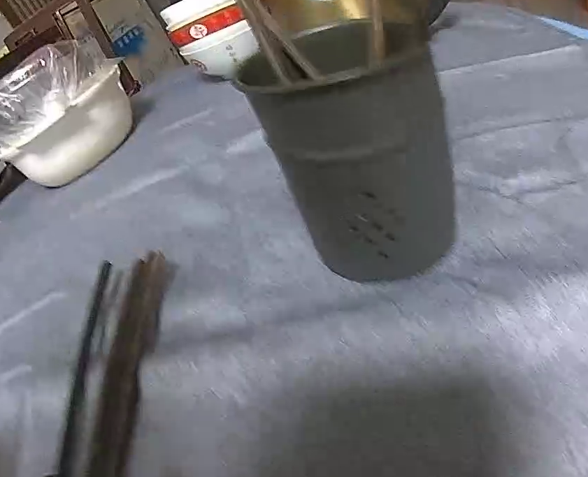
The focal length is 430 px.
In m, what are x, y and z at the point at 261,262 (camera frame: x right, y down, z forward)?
(-0.017, 0.013, 0.231)

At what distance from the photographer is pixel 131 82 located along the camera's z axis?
1448 millimetres

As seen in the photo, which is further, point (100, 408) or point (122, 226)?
point (122, 226)

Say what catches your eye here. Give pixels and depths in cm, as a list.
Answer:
- chopsticks [105,457]: 16.7 cm

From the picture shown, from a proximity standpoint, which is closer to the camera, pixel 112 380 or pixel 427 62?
pixel 427 62

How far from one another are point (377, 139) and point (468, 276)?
78 millimetres

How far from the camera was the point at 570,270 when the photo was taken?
16.6cm

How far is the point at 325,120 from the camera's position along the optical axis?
0.142 meters

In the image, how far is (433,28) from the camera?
45.8 centimetres

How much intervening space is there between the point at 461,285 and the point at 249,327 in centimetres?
10.0

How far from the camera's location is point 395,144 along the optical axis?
0.489 ft

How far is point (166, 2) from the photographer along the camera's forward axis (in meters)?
2.416

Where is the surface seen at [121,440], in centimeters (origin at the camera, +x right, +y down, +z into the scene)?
(-8.1, 9.2, 17.2)

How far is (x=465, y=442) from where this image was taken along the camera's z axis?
129 millimetres

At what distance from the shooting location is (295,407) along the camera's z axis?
0.161 metres

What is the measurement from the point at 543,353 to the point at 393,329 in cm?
6.4

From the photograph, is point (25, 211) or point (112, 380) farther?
point (25, 211)

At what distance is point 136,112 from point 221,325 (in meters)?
0.461
